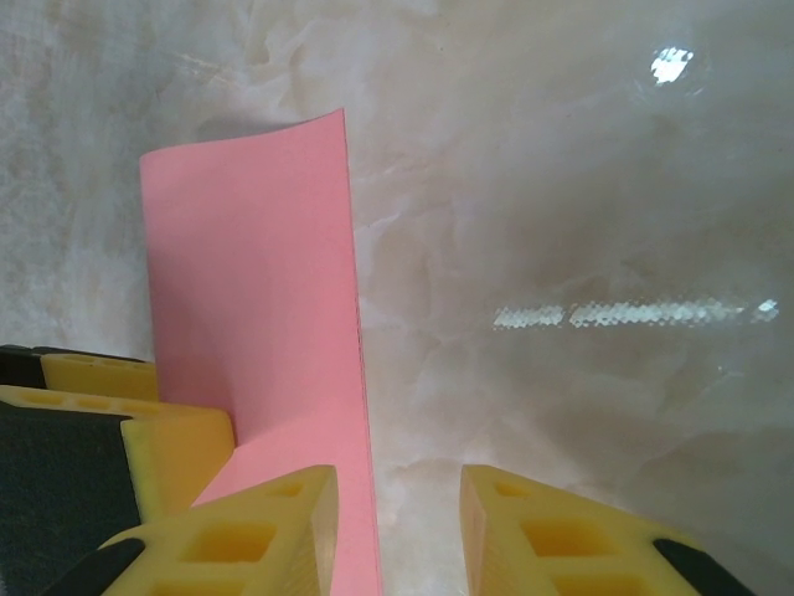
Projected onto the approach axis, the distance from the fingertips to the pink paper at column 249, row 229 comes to 8.3 cm.
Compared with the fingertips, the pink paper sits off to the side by 4.8 cm to the left.
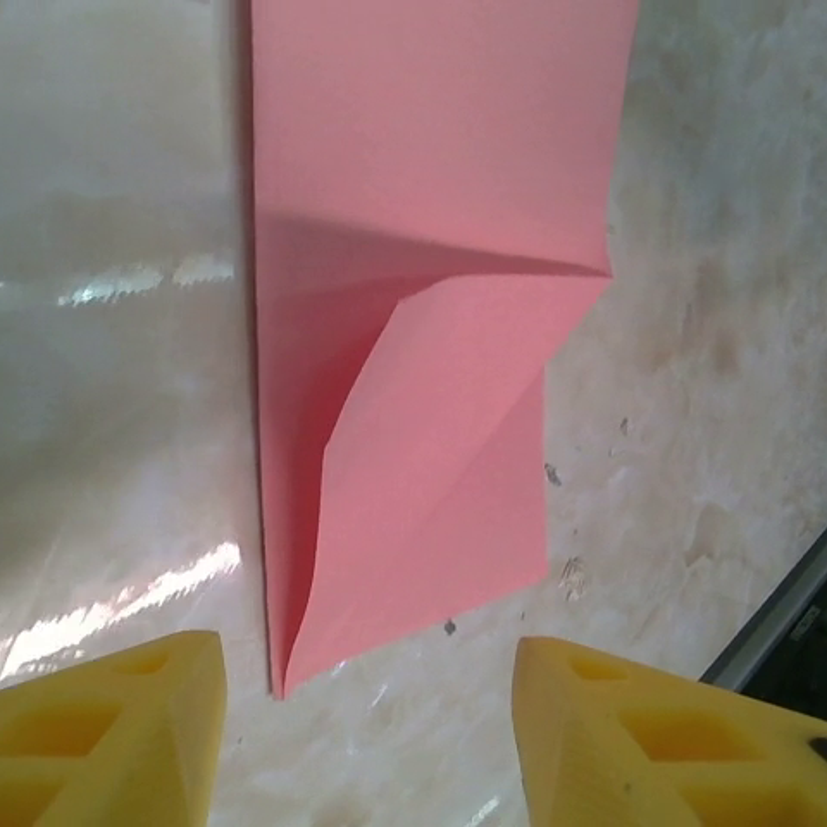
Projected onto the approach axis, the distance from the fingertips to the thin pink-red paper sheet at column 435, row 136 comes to 10.3 cm.
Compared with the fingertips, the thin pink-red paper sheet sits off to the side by 1.5 cm to the right.
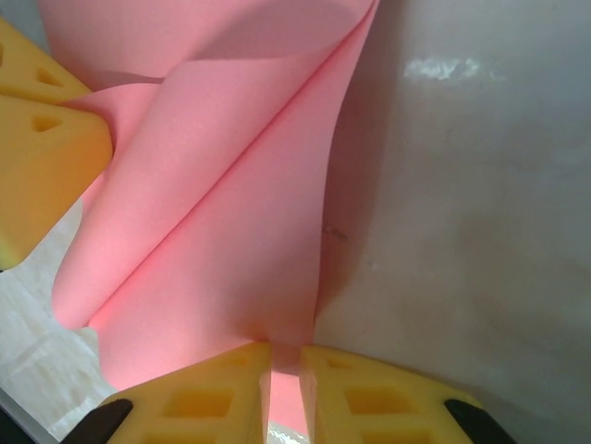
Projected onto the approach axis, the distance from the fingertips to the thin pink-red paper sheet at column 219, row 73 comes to 0.6 cm.
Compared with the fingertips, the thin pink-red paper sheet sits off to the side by 1.3 cm to the left.
